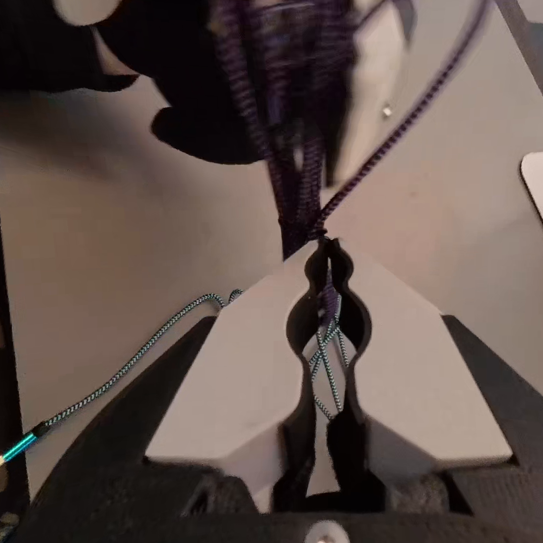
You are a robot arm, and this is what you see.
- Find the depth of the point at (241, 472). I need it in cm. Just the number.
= 7
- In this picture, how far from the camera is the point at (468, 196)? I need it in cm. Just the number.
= 37
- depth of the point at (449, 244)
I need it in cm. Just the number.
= 34
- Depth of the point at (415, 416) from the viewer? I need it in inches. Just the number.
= 3
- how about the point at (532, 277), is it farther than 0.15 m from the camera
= yes
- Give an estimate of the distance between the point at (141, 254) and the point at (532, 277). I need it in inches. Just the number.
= 14
